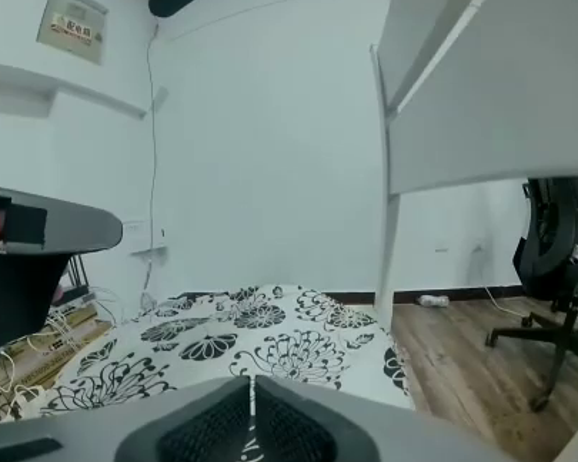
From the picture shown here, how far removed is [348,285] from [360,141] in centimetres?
81.1

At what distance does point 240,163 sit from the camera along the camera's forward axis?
1.27 metres

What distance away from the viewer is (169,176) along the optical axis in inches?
52.60

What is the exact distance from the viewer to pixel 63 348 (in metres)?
0.43

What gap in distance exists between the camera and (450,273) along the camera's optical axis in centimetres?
115.8

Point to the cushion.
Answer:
(253, 327)

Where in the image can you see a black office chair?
(575, 268)

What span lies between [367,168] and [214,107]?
96.7 cm

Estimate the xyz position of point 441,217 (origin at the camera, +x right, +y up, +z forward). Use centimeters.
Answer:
(86.0, 10.4, 114.3)

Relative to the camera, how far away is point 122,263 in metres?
0.97

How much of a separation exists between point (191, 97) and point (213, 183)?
1.985ft

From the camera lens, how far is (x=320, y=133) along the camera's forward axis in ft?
3.92

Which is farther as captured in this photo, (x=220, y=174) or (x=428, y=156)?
(x=220, y=174)

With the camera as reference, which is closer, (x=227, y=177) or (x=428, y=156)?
(x=428, y=156)

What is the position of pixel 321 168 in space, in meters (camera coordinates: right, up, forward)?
(0.183, 0.343, 1.216)

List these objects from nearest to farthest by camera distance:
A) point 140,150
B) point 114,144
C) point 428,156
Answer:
point 428,156 < point 114,144 < point 140,150

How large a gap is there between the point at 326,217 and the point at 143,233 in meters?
1.07

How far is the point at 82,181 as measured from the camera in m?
0.79

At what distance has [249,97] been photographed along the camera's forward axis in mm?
1222
